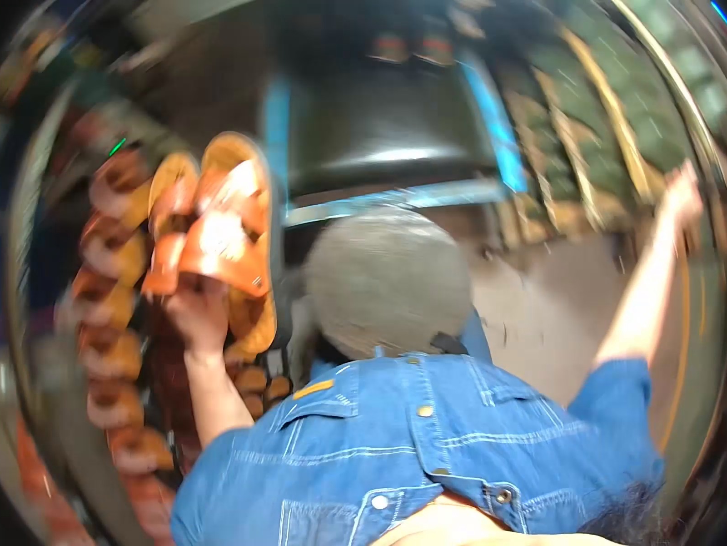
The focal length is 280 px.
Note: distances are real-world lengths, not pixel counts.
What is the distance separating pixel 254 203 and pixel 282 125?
0.45 m

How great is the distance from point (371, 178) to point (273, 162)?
23.8 centimetres

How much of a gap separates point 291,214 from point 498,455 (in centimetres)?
61.0

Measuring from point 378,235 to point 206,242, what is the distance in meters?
0.41

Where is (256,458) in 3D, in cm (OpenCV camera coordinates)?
(-10.3, 17.7, 21.1)

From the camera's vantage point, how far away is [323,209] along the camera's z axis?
0.64 metres

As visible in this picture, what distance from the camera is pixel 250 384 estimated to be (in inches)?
34.03

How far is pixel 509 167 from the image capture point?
0.58 meters

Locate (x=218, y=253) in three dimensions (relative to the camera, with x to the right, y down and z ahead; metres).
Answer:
(-0.142, -0.019, 0.247)

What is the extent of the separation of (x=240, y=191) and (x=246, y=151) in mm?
54

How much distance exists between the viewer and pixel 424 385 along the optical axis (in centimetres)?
28.3

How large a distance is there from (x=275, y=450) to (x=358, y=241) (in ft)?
1.51

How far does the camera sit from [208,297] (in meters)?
0.29

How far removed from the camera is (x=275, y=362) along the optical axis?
4.228 ft

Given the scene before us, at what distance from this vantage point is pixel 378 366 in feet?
1.08

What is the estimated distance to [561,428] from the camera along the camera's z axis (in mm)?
187

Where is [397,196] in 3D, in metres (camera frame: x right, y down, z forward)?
(0.078, -0.178, 0.637)

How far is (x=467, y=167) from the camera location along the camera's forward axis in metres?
0.61
